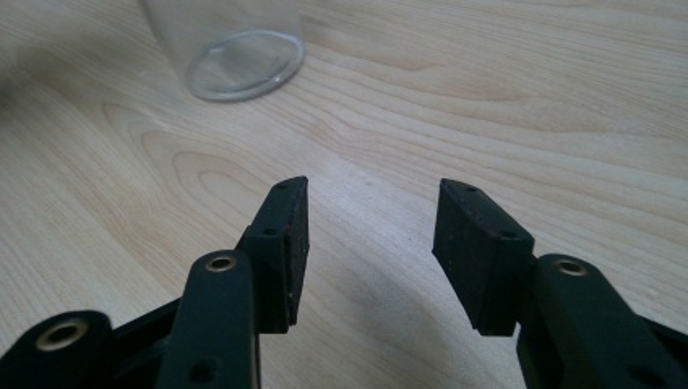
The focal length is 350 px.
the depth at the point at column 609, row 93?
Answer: That's 17.0 cm.
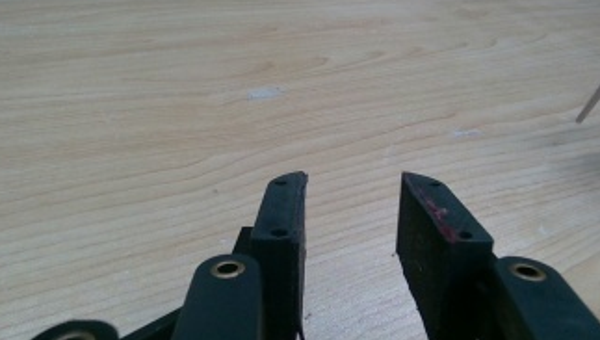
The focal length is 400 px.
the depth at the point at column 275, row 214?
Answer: That's 8.3 cm.
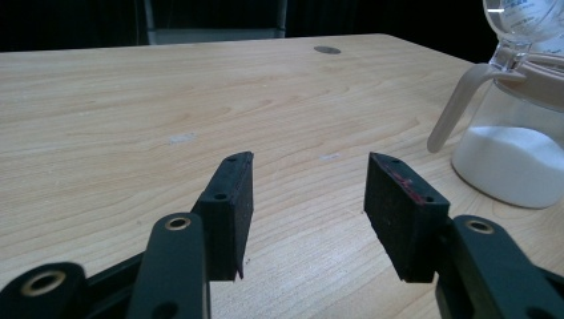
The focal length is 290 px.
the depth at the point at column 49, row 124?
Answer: That's 24.2 cm.
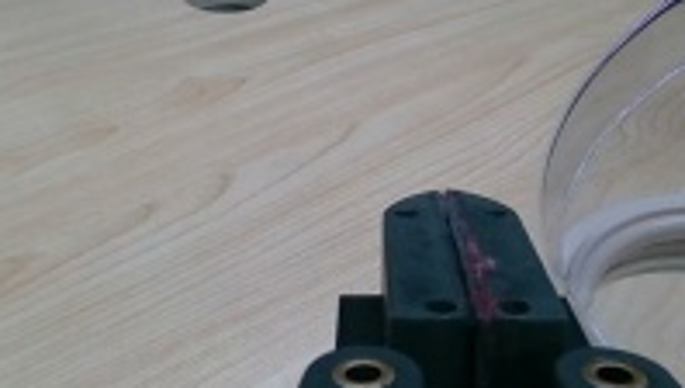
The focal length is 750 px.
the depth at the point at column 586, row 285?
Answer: That's 13.4 cm.
